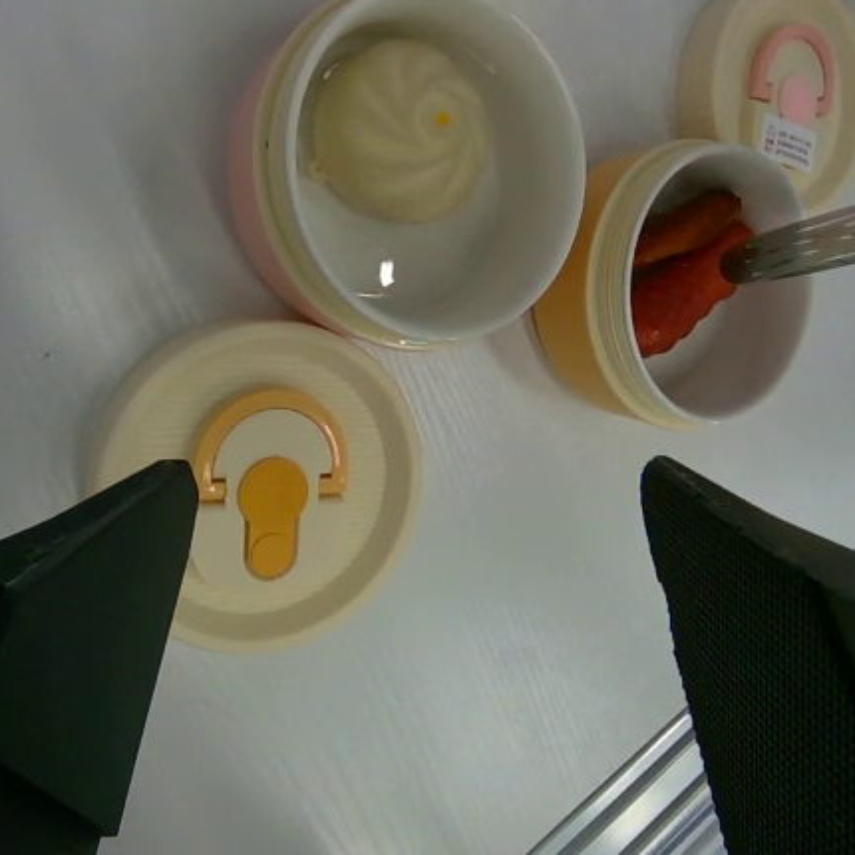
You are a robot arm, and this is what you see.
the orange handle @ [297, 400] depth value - 10.4in.
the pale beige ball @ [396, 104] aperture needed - 2.3in.
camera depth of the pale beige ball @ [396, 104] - 9.3in.
